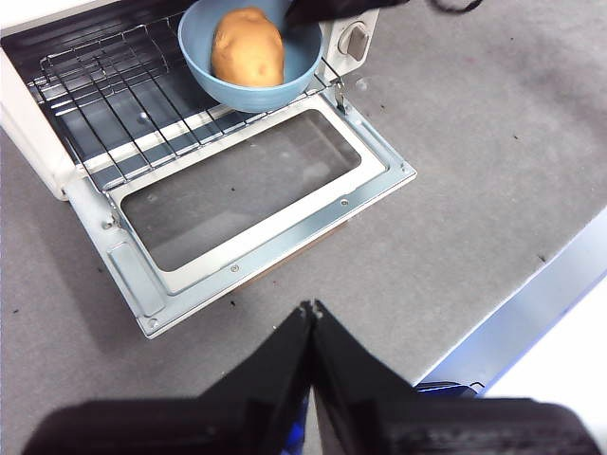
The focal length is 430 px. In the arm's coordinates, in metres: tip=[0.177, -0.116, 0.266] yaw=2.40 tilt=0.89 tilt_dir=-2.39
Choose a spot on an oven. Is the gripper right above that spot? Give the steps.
Oven: pixel (194, 193)
Going straight down, the gripper lands at: (285, 428)
Gap right in the picture ≈ -0.099 m
Gap up in the picture ≈ 0.219 m
Picture right, in the arm's axes = (cos(yaw), sin(yaw)) = (cos(2.40), sin(2.40)) = (-0.737, 0.675)
Picture up, in the arm's axes = (-sin(yaw), cos(yaw)) = (-0.675, -0.737)
Move = gap right × picture right + gap up × picture up = -0.099 × (-0.737, 0.675) + 0.219 × (-0.675, -0.737) = (-0.075, -0.228) m
Goal = tip + move = (0.177, -0.116) + (-0.075, -0.228) = (0.102, -0.344) m
Length of the move = √((-0.075)² + (-0.228)²) = 0.240 m
Lined up (within 0.02 m)? 0.240 ≥ 0.02, so no
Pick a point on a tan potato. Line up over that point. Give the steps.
Tan potato: pixel (248, 57)
Going straight down, the gripper lands at: (285, 428)
Gap right in the picture ≈ -0.041 m
Gap up in the picture ≈ 0.269 m
Picture right, in the arm's axes = (cos(yaw), sin(yaw)) = (cos(2.40), sin(2.40)) = (-0.737, 0.675)
Picture up, in the arm's axes = (-sin(yaw), cos(yaw)) = (-0.675, -0.737)
Move = gap right × picture right + gap up × picture up = -0.041 × (-0.737, 0.675) + 0.269 × (-0.675, -0.737) = (-0.151, -0.226) m
Goal = tip + move = (0.177, -0.116) + (-0.151, -0.226) = (0.026, -0.342) m
Length of the move = √((-0.151)² + (-0.226)²) = 0.272 m
Already lined up (within 0.02 m)? 0.272 ≥ 0.02, so no
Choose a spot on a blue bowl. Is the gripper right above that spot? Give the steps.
Blue bowl: pixel (302, 42)
Going straight down, the gripper lands at: (285, 428)
Gap right in the picture ≈ 0.005 m
Gap up in the picture ≈ 0.322 m
Picture right, in the arm's axes = (cos(yaw), sin(yaw)) = (cos(2.40), sin(2.40)) = (-0.737, 0.675)
Picture up, in the arm's axes = (-sin(yaw), cos(yaw)) = (-0.675, -0.737)
Move = gap right × picture right + gap up × picture up = 0.005 × (-0.737, 0.675) + 0.322 × (-0.675, -0.737) = (-0.221, -0.234) m
Goal = tip + move = (0.177, -0.116) + (-0.221, -0.234) = (-0.044, -0.350) m
Length of the move = √((-0.221)² + (-0.234)²) = 0.322 m
Lined up (within 0.02 m)? 0.322 ≥ 0.02, so no
